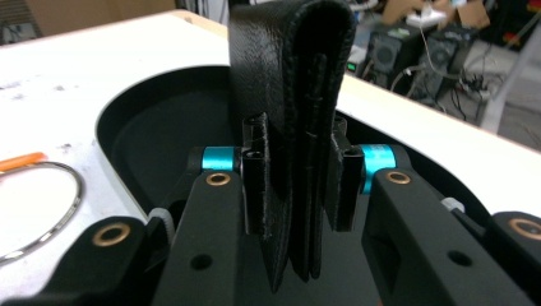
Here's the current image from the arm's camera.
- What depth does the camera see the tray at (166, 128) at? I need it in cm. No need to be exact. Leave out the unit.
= 25
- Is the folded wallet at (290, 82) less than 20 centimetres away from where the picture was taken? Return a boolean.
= true
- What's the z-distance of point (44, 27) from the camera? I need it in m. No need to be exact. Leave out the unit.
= 1.44
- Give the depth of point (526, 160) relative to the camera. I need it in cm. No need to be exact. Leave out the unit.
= 23
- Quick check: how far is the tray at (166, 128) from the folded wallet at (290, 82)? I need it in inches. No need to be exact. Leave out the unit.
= 8
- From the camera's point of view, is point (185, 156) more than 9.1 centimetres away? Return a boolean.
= true
